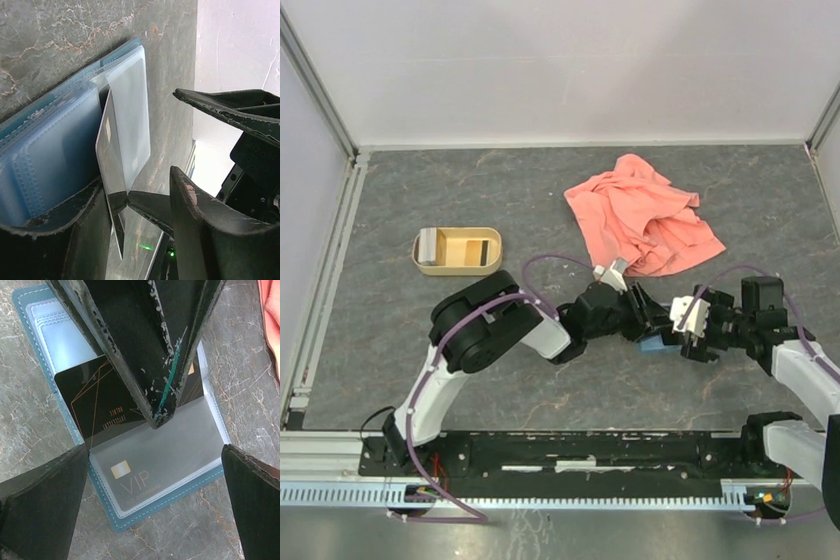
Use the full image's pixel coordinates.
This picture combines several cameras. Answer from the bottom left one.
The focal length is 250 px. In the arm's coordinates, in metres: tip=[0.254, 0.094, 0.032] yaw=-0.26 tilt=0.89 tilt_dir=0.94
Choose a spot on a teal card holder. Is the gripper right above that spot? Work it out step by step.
Teal card holder: at (42, 327)
Where the gripper would land: (140, 442)
Error right in the picture ≈ -0.059 m
Error up in the picture ≈ 0.069 m
Picture right, in the arm's axes = (cos(yaw), sin(yaw)) = (cos(-0.26), sin(-0.26)) = (0.966, -0.257)
Picture up, in the arm's axes = (-sin(yaw), cos(yaw)) = (0.257, 0.966)
Move = error right × picture right + error up × picture up = -0.059 × (0.966, -0.257) + 0.069 × (0.257, 0.966) = (-0.039, 0.082) m
Target = tip + move = (0.254, 0.094) + (-0.039, 0.082) = (0.215, 0.176) m
Distance to move = √((-0.039)² + 0.082²) = 0.091 m
Lined up (within 0.02 m)? 0.091 ≥ 0.02, so no
